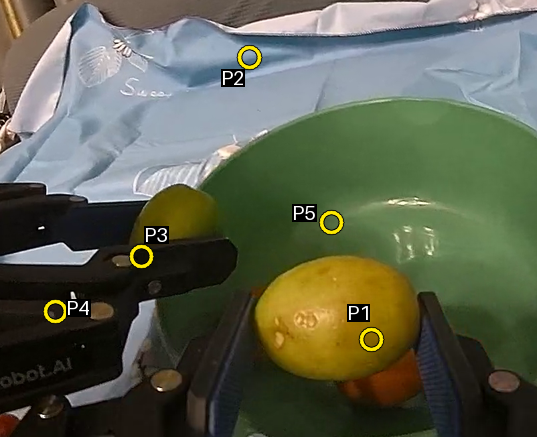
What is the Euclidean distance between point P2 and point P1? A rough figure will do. Estimated: 53cm.
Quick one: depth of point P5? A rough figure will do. Point P5 sits about 27cm away.
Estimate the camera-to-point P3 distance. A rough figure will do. About 12cm.
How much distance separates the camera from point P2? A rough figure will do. Estimated at 56cm.
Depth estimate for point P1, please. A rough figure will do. I'd say 10cm.
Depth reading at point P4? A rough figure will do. Roughly 8cm.
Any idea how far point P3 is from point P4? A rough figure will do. Around 4cm.
